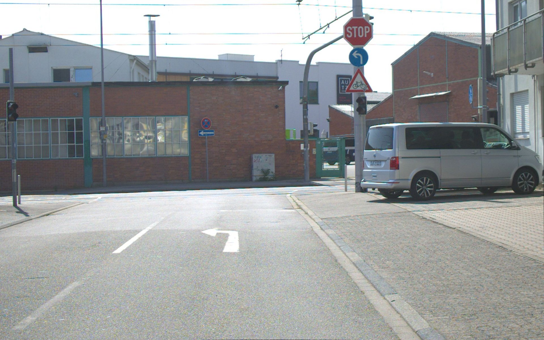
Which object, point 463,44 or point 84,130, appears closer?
point 84,130

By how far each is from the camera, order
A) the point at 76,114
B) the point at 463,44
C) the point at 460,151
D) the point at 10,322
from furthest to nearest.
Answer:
1. the point at 463,44
2. the point at 76,114
3. the point at 460,151
4. the point at 10,322

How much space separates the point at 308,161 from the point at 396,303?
40725 mm

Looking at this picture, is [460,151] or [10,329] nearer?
[10,329]

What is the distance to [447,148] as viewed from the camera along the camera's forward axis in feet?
79.5

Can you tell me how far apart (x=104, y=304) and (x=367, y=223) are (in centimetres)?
1011

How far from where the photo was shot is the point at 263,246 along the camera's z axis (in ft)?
49.1

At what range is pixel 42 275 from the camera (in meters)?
11.8

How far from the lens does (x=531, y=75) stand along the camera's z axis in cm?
2841

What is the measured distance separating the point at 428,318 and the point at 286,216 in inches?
531

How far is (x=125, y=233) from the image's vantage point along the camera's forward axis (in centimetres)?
1739

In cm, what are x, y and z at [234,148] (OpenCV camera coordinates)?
(-180, -89, 4935)

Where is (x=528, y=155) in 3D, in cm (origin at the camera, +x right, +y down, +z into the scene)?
(665, -28, 2502)

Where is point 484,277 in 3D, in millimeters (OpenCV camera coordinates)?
(2378, 1226, 10782)

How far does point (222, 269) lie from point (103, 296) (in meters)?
2.43

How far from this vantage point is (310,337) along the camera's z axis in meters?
7.88

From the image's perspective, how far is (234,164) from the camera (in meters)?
49.4

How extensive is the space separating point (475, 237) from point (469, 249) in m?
1.68

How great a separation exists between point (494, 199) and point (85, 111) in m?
28.8

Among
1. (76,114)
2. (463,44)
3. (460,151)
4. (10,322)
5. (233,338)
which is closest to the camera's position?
(233,338)

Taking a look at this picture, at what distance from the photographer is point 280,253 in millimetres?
14175

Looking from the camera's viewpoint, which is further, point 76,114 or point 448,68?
point 448,68

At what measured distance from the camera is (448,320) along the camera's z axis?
8.43 metres
